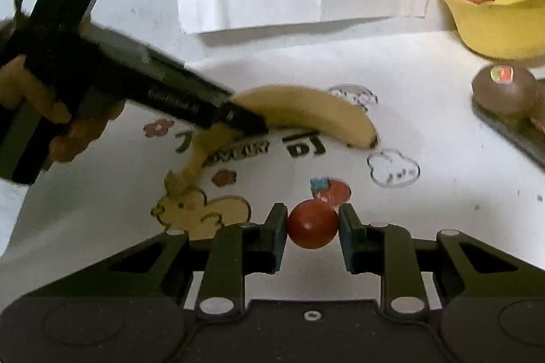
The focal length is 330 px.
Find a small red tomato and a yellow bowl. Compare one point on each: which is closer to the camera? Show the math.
Small red tomato: at (312, 221), depth ~ 12.5 cm
Yellow bowl: at (520, 25), depth ~ 32.7 cm
Compare the depths: 12.5 < 32.7
Closer: small red tomato
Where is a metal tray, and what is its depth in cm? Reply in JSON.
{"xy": [523, 135], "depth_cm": 25.0}
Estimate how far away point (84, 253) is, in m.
0.175
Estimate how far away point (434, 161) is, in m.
0.248
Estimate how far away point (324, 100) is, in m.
0.267
